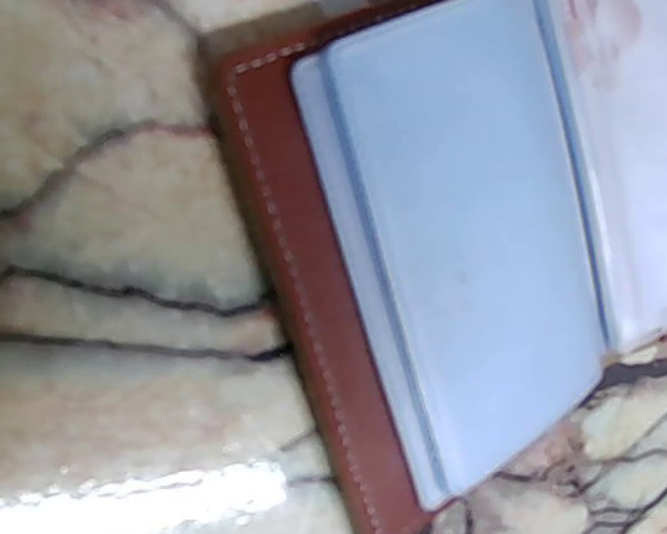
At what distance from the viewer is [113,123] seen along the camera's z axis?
124 millimetres

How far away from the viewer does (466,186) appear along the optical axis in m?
0.157

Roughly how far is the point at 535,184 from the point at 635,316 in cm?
5.1

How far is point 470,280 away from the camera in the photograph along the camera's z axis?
161 millimetres

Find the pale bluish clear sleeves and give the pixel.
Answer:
(462, 205)

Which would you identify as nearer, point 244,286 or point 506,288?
point 244,286

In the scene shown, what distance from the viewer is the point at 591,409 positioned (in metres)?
0.214

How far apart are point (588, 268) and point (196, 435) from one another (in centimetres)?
9.9

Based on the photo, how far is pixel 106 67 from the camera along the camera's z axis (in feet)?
0.399

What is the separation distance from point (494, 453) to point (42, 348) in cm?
9.8

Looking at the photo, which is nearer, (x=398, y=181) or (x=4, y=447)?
(x=4, y=447)

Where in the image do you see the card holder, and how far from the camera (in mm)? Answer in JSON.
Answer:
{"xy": [290, 255], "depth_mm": 139}

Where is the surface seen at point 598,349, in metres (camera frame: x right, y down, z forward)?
(0.064, 0.020, 0.194)

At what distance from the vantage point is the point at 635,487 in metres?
0.236

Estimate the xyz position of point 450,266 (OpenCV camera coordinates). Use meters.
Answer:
(0.022, 0.000, 0.157)

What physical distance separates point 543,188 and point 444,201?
3.0 cm

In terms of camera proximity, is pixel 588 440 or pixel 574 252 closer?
pixel 574 252

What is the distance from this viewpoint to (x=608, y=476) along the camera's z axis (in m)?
0.224

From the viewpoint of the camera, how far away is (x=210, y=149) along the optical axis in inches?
5.31
